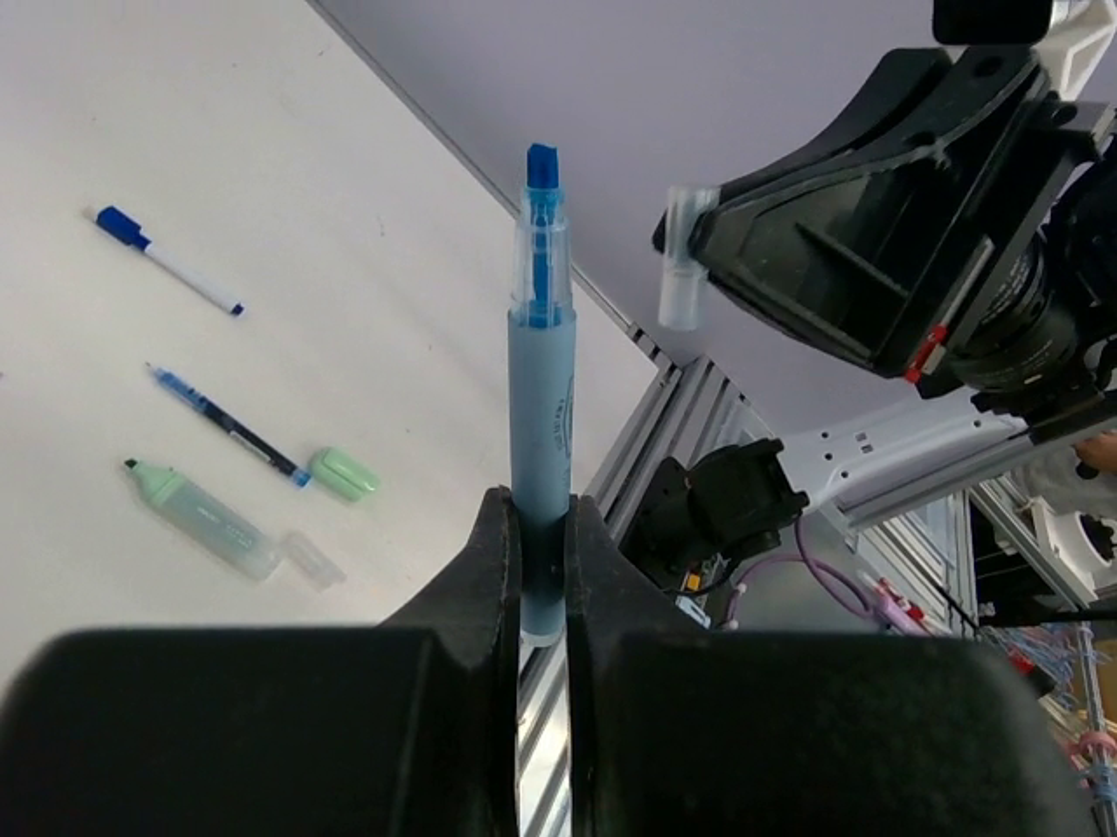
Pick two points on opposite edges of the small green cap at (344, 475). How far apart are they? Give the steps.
Real size ≈ 4.3 cm
Edge pixels: (315, 455), (368, 492)
Size in the image = √((368 - 315)² + (492 - 455)²) = 65 px
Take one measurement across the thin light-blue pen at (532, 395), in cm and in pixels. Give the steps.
Real size ≈ 1.0 cm
Edge pixels: (510, 395), (571, 395)
Size in the image = 571 - 510 = 61 px
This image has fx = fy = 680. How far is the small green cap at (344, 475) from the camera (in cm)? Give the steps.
Depth = focal length · real size / size in the image = 680 · 4.3 / 65 = 45.0 cm
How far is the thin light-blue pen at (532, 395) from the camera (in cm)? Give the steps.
Depth = focal length · real size / size in the image = 680 · 1.0 / 61 = 11.1 cm
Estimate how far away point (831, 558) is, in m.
0.823
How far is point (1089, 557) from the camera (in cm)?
123.7
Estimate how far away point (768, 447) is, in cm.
53.7
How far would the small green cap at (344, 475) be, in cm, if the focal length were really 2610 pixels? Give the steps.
Depth = focal length · real size / size in the image = 2610 · 4.3 / 65 = 172.7 cm
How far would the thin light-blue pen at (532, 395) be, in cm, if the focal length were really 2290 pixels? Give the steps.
Depth = focal length · real size / size in the image = 2290 · 1.0 / 61 = 37.5 cm
